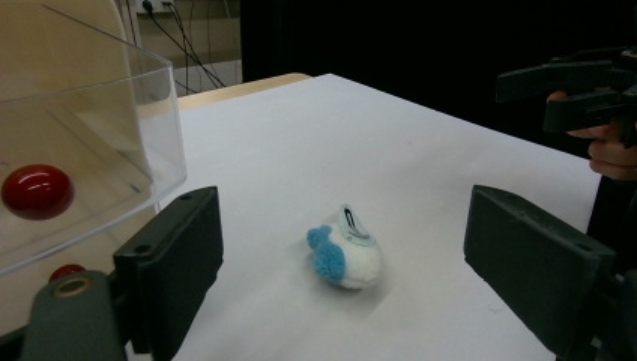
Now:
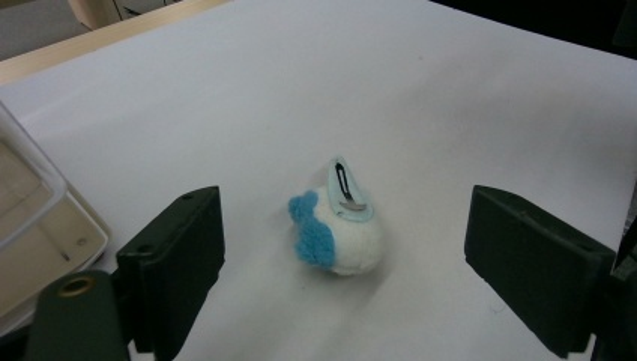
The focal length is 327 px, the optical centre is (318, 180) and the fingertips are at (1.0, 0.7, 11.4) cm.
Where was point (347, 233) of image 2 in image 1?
[355, 252]
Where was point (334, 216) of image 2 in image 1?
[345, 240]
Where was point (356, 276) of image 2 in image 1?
[361, 291]
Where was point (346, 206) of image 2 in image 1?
[354, 234]
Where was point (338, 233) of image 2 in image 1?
[348, 252]
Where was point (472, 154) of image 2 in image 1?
[455, 214]
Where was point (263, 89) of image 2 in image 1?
[285, 155]
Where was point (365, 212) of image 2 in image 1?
[369, 240]
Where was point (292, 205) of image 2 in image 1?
[310, 233]
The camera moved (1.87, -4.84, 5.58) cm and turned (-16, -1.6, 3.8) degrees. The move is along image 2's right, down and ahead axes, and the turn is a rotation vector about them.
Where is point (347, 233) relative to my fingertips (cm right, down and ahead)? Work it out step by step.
Match in image 1: (355, 252)
Lens distortion: small
Corrected for the turn = (355, 252) rotated by (16, 1.6, -3.8) degrees = (365, 157)
Shift in y = 157 - 233 = -76 px
Pixels from centre = 157 - 180 = -23 px
Depth = (focal length · move down - pixels from centre · move ahead) / shift = (327 · (-4.84) - (-23) · 5.58) / (-76) = (-1582.68 - (-128.34)) / (-76) = -1454.34 / (-76) = 19.1 cm
Right of the camera = (x - centre x) · depth / focal length = (347 - 318) · 19.1 / 327 = 1.7 cm
Down from the camera = (y - centre y) · depth / focal length = (233 - 180) · 19.1 / 327 = 3.1 cm
Offset = (right, down, depth) - fingertips = (1.7, 3.1, 19.1) - (1.0, 0.7, 11.4) = (0.7, 2.4, 7.7) cm
Would the fingertips close on that exact spot? no
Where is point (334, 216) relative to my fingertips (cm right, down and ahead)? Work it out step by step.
Match in image 1: (345, 240)
Lens distortion: small
Corrected for the turn = (345, 240) rotated by (16, 1.6, -3.8) degrees = (355, 146)
Shift in y = 146 - 216 = -70 px
Pixels from centre = 146 - 180 = -34 px
Depth = (focal length · move down - pixels from centre · move ahead) / shift = (327 · (-4.84) - (-34) · 5.58) / (-70) = (-1582.68 - (-189.72)) / (-70) = -1392.96 / (-70) = 19.9 cm
Right of the camera = (x - centre x) · depth / focal length = (334 - 318) · 19.9 / 327 = 1.0 cm
Down from the camera = (y - centre y) · depth / focal length = (216 - 180) · 19.9 / 327 = 2.2 cm
Offset = (right, down, depth) - fingertips = (1.0, 2.2, 19.9) - (1.0, 0.7, 11.4) = (0.0, 1.5, 8.5) cm
Would the fingertips close on that exact spot? no
